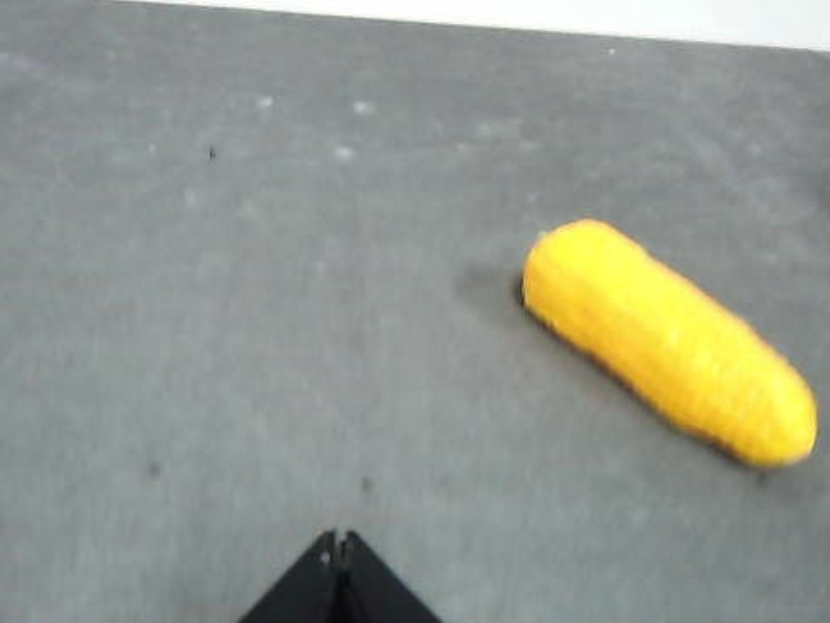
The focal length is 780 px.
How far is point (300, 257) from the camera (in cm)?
37.4
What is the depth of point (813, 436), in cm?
27.5
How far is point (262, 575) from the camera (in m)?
0.24
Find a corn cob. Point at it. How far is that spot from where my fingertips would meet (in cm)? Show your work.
Where the fingertips would meet: pixel (337, 558), depth ~ 13.3 cm
Corn cob: pixel (670, 343), depth ~ 29.3 cm
Forward = object depth - fingertip depth = 29.3 - 13.3 = 16.0 cm
Right of the fingertips ~ 12.4 cm
Down from the fingertips ~ -4.8 cm
Straight-line distance = sqrt(forward**2 + right**2 + down**2) = sqrt(16.0**2 + 12.4**2 + (-4.8)**2) = 20.8 cm
